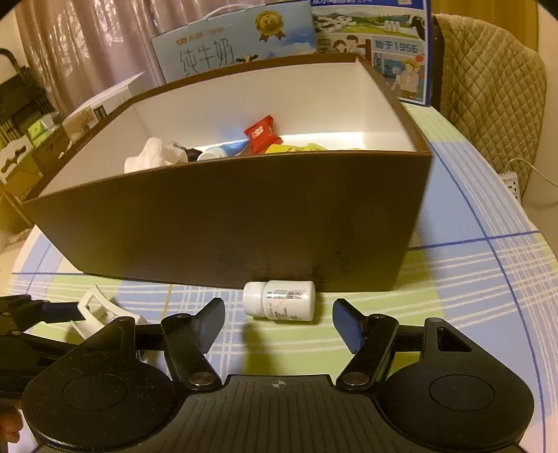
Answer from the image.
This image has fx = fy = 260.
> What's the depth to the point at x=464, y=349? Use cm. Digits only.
6.3
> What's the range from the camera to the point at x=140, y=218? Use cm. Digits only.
15.1
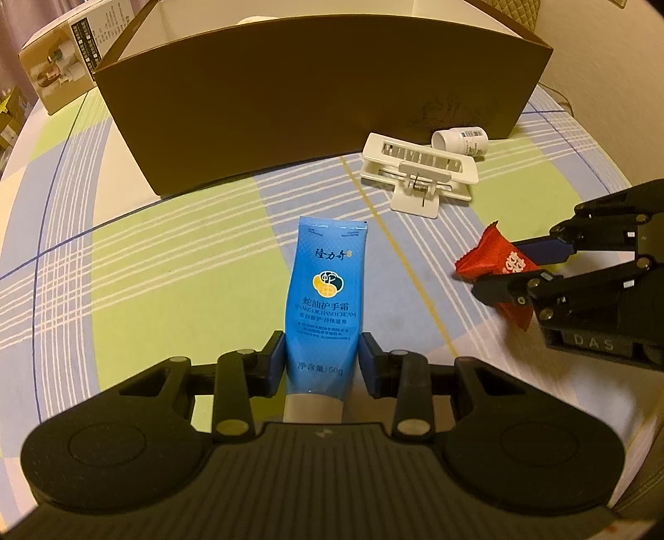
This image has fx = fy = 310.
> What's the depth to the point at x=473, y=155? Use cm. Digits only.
23.8
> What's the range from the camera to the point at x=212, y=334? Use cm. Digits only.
17.6
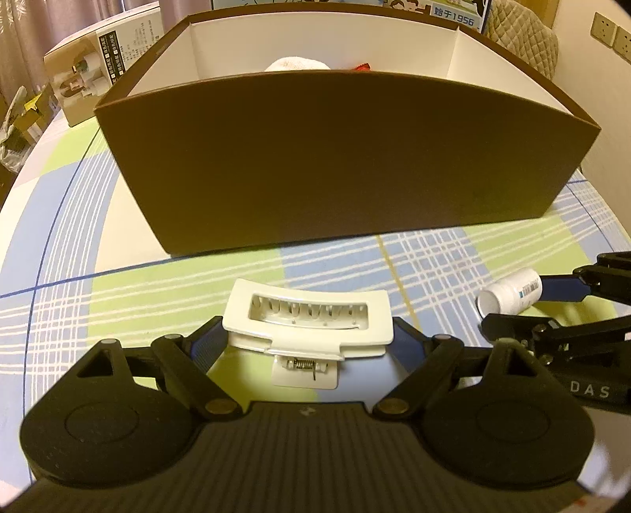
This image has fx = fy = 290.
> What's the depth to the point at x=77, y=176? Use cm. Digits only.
24.4
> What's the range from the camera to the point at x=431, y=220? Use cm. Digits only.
20.5
